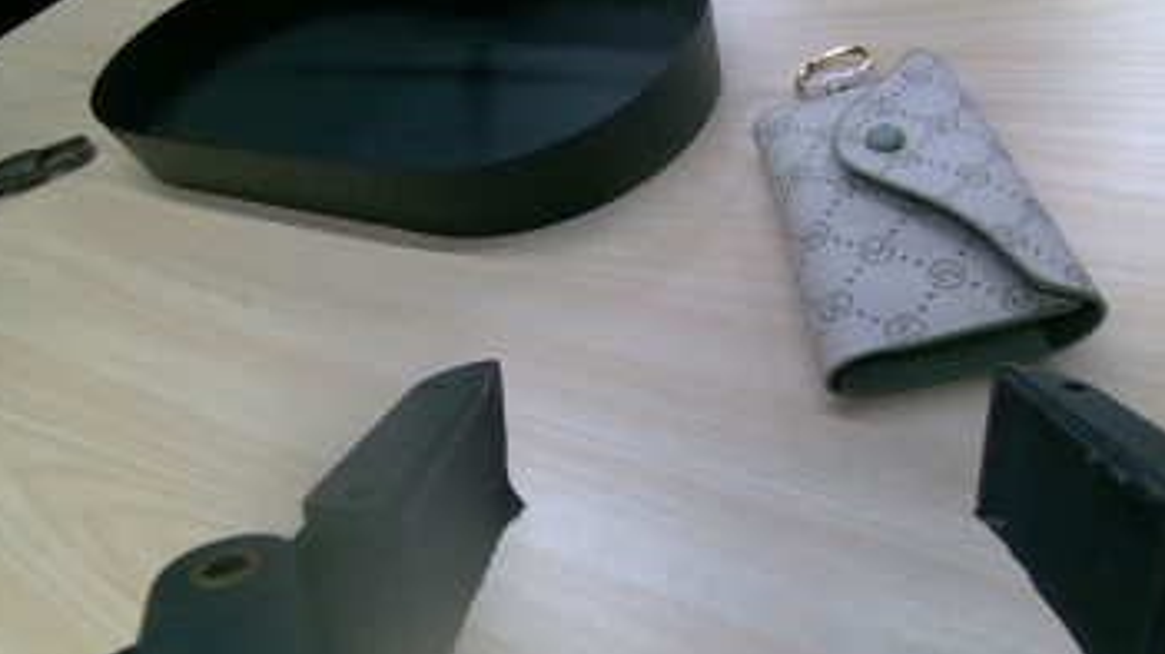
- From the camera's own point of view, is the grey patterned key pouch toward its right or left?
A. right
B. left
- A. right
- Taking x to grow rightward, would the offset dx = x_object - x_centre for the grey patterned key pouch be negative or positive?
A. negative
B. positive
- B. positive
